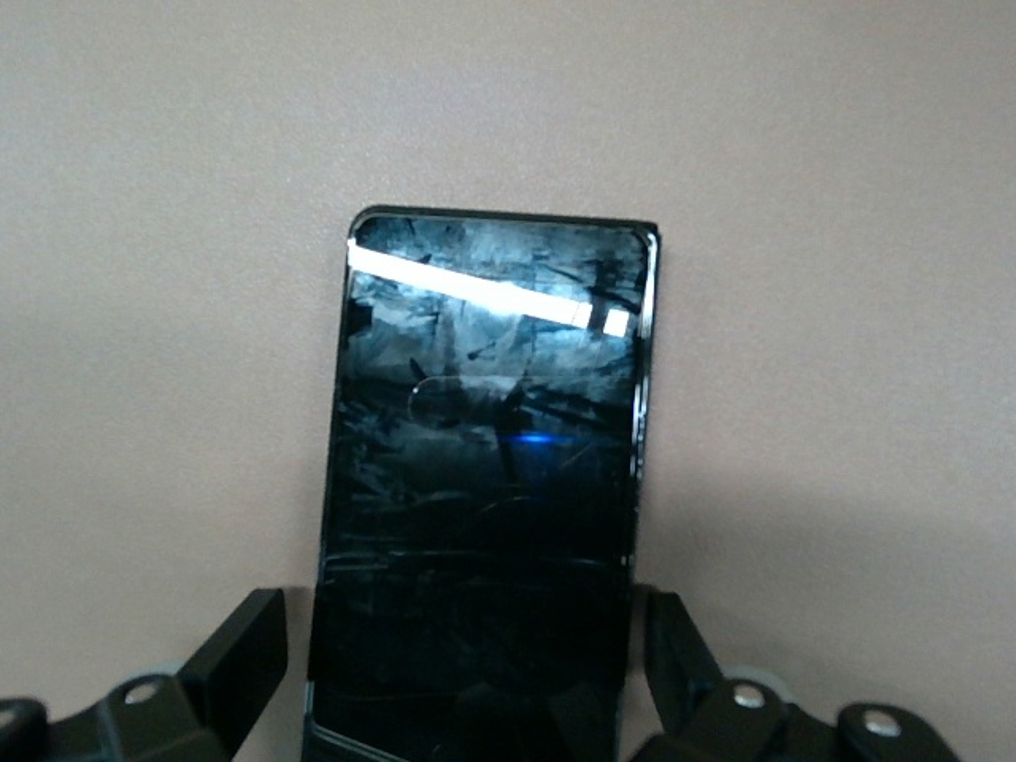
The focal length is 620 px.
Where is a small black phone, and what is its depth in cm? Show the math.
Location: (473, 591)
Endpoints: (327, 479), (637, 504)
Size in pixels = √((637 - 327)² + (504 - 479)²) = 311 px
Real size ≈ 7.1 cm
Depth = focal length · real size / size in pixels = 620 · 7.1 / 311 = 14.2 cm
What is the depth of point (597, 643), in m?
0.135
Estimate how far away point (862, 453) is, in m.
0.145
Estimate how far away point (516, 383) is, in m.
0.139
